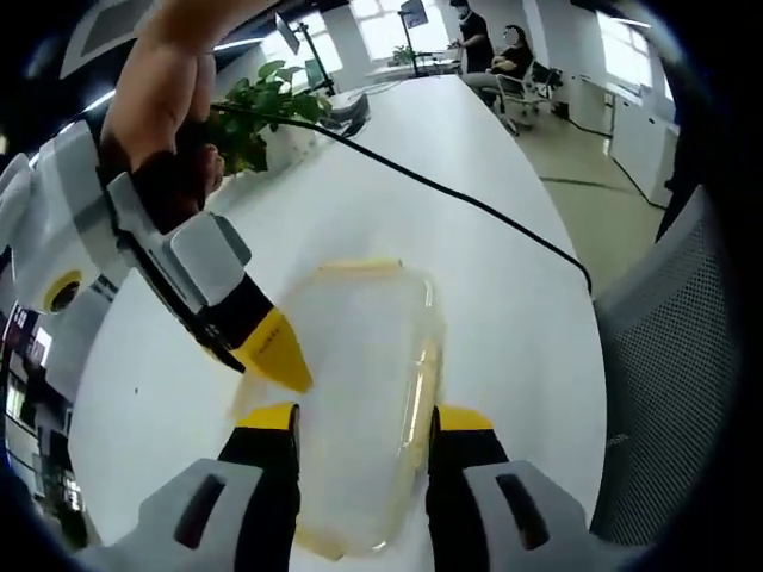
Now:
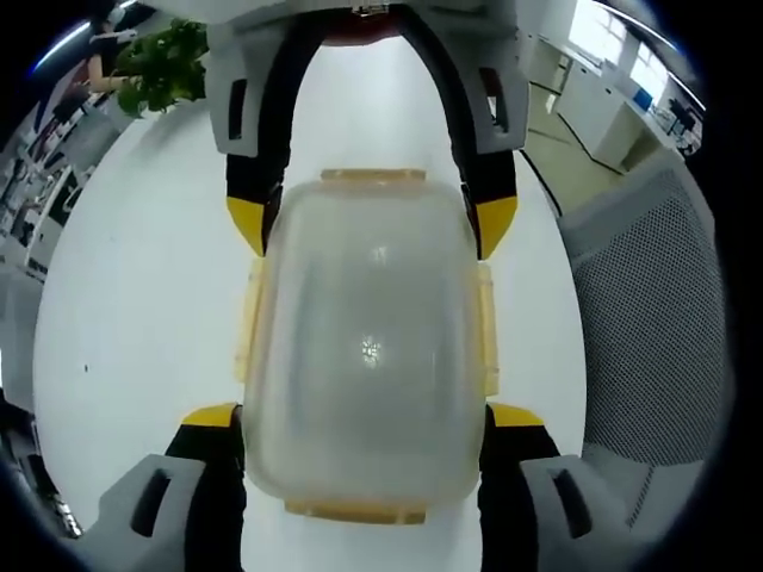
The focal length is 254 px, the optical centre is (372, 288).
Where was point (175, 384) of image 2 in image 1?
[211, 432]
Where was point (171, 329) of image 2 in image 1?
[215, 389]
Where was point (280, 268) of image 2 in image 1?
hidden
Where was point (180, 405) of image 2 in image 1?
[211, 449]
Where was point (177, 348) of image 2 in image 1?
[217, 406]
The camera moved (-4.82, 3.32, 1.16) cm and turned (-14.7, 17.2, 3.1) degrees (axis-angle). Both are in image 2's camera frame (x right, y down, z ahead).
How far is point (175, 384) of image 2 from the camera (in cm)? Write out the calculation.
Same point in image 1: (211, 432)
Lens distortion: too large to triangulate
Depth ≈ 16.1 cm
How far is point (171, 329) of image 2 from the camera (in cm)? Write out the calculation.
Same point in image 1: (215, 389)
Lens distortion: too large to triangulate
Depth ≈ 17.9 cm
